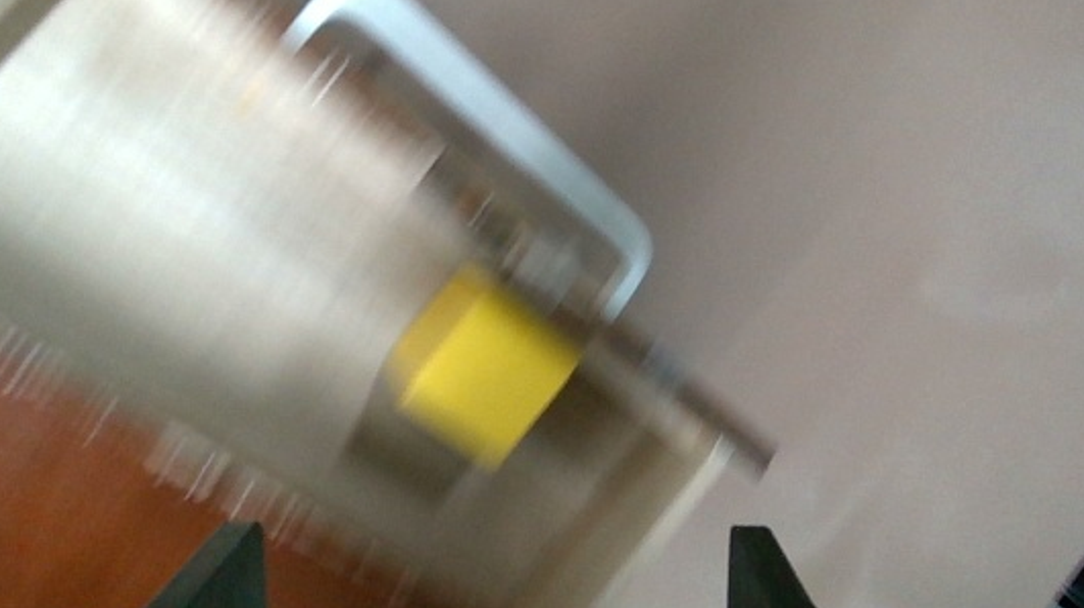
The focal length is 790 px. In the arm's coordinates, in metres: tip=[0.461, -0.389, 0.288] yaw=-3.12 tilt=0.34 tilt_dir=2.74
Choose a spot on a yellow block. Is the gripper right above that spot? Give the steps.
Yellow block: at (480, 364)
Where the gripper would land: (395, 313)
Error right in the picture ≈ 0.023 m
Error up in the picture ≈ -0.006 m
Picture right, in the arm's axes = (cos(yaw), sin(yaw)) = (cos(-3.12), sin(-3.12)) = (-1.000, -0.022)
Picture up, in the arm's axes = (-sin(yaw), cos(yaw)) = (0.022, -1.000)
Move = error right × picture right + error up × picture up = 0.023 × (-1.000, -0.022) + (-0.006) × (0.022, -1.000) = (-0.023, 0.005) m
Target = tip + move = (0.461, -0.389) + (-0.023, 0.005) = (0.438, -0.384) m
Length of the move = √((-0.023)² + 0.005²) = 0.024 m
Lined up (within 0.02 m)? 0.024 ≥ 0.02, so no
